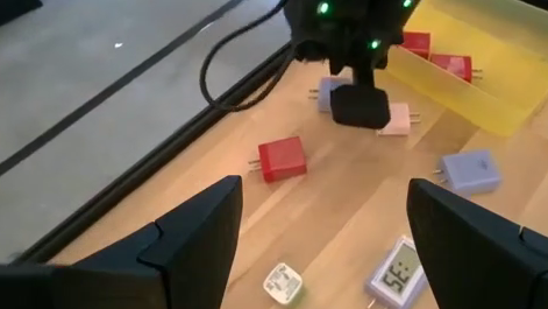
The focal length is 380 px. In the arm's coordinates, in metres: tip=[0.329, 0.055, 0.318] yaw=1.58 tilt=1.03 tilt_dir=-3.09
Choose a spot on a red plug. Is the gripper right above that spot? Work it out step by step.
Red plug: at (280, 153)
Going straight down, the gripper lands: below the picture
Error right in the picture ≈ -0.044 m
Error up in the picture ≈ 0.221 m
Picture right, in the arm's axes = (cos(yaw), sin(yaw)) = (cos(1.58), sin(1.58)) = (-0.009, 1.000)
Picture up, in the arm's axes = (-sin(yaw), cos(yaw)) = (-1.000, -0.009)
Move = error right · picture right + error up · picture up = -0.044 · (-0.009, 1.000) + 0.221 · (-1.000, -0.009) = (-0.221, -0.046) m
New position = tip + move = (0.329, 0.055) + (-0.221, -0.046) = (0.108, 0.009) m
Distance to move = √((-0.221)² + (-0.046)²) = 0.226 m
Lined up (within 0.02 m)? 0.226 ≥ 0.02, so no
